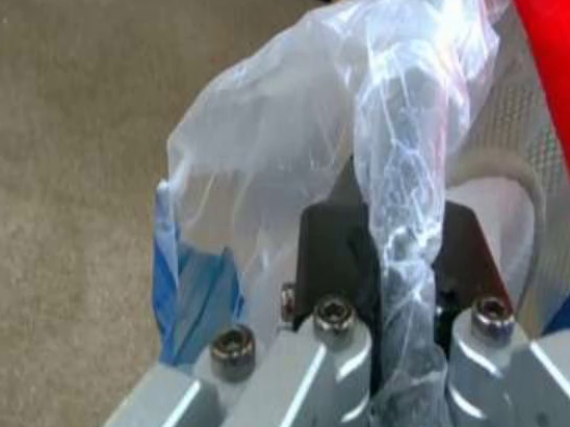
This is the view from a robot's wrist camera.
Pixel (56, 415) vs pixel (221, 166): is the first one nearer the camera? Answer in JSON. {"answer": false}
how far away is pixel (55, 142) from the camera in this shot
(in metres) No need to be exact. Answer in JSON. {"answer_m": 0.68}
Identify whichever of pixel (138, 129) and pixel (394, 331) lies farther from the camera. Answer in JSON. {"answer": "pixel (138, 129)"}
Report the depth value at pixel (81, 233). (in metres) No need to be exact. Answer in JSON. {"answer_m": 0.62}
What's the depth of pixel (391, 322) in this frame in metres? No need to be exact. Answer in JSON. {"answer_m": 0.10}
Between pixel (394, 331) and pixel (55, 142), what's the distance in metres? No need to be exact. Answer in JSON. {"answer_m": 0.67}
